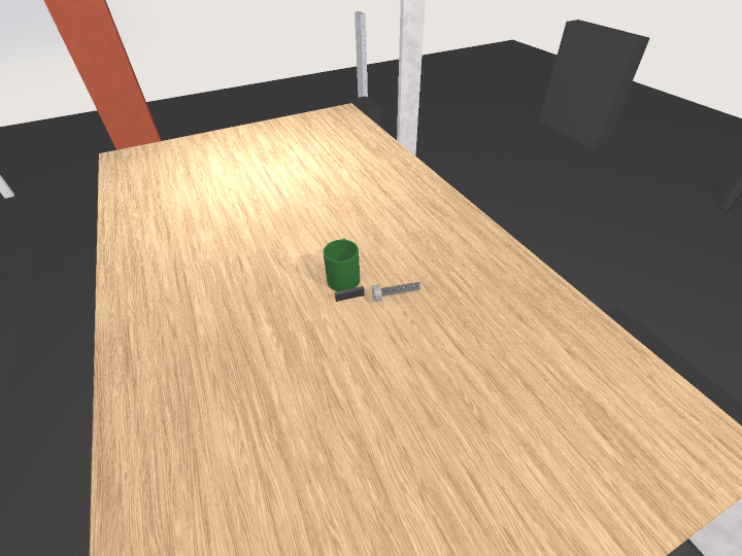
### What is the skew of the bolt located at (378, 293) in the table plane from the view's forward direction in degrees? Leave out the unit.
79

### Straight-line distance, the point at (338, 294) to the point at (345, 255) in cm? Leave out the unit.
10.8

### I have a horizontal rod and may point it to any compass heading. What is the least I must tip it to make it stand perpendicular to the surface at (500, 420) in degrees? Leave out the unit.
90

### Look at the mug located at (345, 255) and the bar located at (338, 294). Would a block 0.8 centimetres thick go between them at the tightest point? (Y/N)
Y

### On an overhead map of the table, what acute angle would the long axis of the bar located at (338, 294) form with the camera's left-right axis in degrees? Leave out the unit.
16

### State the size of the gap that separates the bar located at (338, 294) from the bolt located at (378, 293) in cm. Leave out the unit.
1.7

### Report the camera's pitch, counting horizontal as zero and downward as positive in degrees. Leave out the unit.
44

